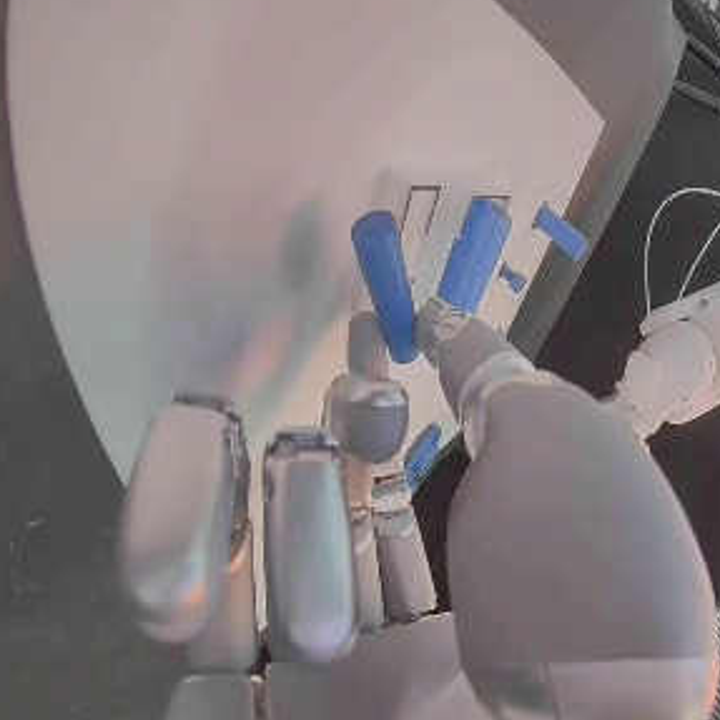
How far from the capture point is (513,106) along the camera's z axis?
15.4cm

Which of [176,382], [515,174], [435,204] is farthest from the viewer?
[515,174]

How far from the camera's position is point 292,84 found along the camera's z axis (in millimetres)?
86

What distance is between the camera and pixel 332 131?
10.3 centimetres

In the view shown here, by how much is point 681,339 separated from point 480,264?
0.862 ft

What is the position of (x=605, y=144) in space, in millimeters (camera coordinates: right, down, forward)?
(258, -207, 287)

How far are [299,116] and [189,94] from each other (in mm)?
33

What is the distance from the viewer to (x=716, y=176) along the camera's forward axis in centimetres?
38.0

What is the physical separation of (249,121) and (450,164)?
0.098 metres

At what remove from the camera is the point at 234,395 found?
13.2 centimetres

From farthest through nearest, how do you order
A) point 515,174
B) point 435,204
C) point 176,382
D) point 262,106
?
point 515,174 → point 435,204 → point 176,382 → point 262,106

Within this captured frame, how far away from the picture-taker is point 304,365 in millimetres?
155

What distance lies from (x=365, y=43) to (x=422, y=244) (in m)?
0.078

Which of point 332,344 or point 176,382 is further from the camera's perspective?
point 332,344

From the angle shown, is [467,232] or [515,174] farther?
[515,174]

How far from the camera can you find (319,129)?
0.100 metres

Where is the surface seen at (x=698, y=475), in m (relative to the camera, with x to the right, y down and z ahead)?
(1.009, 0.252, 0.647)

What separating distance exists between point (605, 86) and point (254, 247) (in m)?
0.311

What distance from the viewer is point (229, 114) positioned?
0.262ft

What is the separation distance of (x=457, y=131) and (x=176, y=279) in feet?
0.405

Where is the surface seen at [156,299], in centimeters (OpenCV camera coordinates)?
(-5.9, -1.5, 9.1)

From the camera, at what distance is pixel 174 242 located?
8.7 cm
